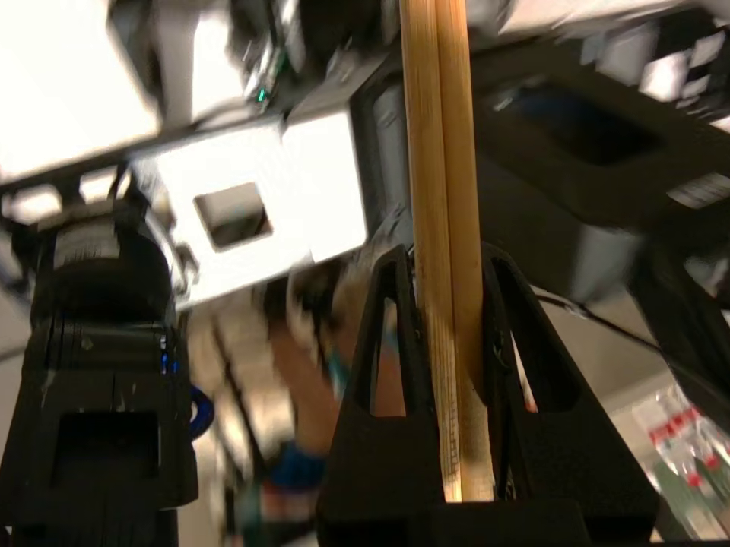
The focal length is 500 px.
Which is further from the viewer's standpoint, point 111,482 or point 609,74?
point 609,74

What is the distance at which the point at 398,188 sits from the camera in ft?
1.45

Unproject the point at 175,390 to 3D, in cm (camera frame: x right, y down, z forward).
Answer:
(-11.0, 6.8, 29.2)

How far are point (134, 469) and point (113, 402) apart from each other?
0.04 meters

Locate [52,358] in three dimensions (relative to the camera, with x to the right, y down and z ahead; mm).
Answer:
(-172, 47, 282)

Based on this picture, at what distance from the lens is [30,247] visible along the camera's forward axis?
36.4cm

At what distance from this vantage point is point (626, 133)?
31.2 cm

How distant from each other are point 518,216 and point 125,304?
25.2cm

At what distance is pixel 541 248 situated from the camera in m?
0.29

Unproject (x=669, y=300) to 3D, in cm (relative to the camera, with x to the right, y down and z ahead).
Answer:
(17.0, 1.5, 26.2)

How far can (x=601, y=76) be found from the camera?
0.36 m

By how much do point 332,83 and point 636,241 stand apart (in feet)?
0.86

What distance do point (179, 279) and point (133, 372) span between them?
0.468 ft

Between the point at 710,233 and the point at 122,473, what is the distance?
330 millimetres

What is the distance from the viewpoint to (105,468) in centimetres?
25.0

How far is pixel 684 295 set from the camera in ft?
0.84

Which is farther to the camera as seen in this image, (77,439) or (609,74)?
(609,74)

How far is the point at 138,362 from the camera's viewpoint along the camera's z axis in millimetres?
294

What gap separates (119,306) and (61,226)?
3.29 inches

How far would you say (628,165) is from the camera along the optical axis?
280 mm
